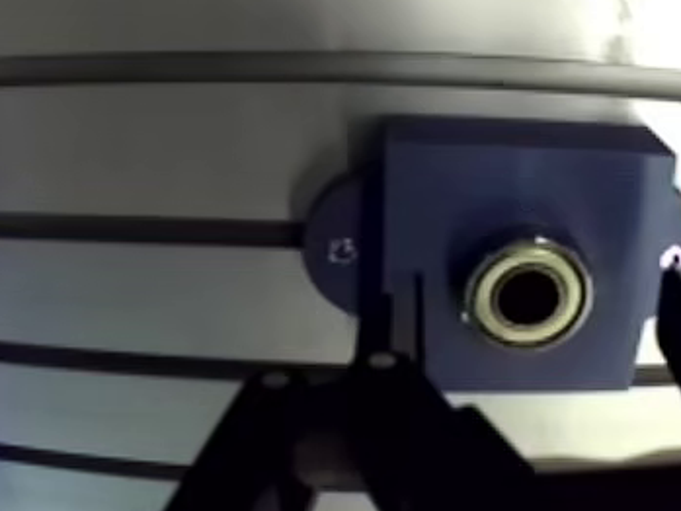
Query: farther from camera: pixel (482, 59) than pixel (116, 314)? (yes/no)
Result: No
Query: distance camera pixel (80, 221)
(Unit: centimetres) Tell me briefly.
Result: The camera is separated from pixel (80, 221) by 22.8 centimeters.
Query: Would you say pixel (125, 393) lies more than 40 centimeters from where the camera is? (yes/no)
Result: No
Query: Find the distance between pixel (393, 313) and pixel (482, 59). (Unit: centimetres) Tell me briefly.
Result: A string stretched from pixel (393, 313) to pixel (482, 59) would measure 8.1 centimeters.
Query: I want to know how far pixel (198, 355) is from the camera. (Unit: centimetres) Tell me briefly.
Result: The depth of pixel (198, 355) is 24.2 centimeters.
